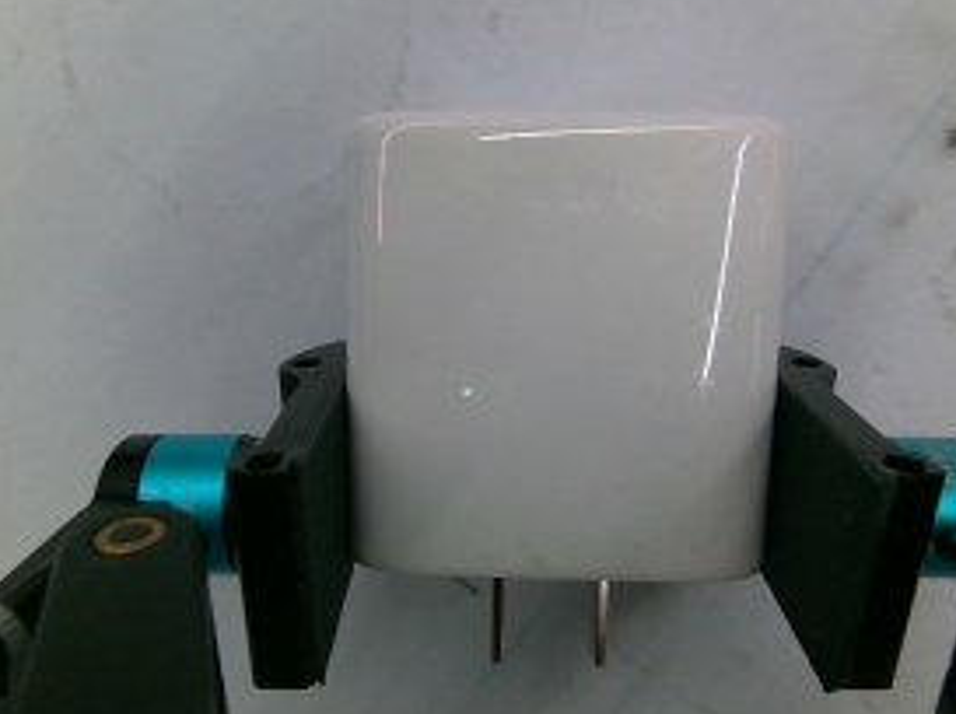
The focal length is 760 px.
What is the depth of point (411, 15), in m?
0.105
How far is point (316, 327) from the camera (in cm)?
11.2
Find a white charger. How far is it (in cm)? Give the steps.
Location: (569, 236)
Endpoints: (565, 117), (565, 579)
Size in the image = 579 − 117 = 462 px
Physical size ≈ 4.5 cm
Distance = focal length × physical size / size in the image = 760 × 4.5 / 462 = 7.4 cm
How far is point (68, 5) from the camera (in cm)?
10.7
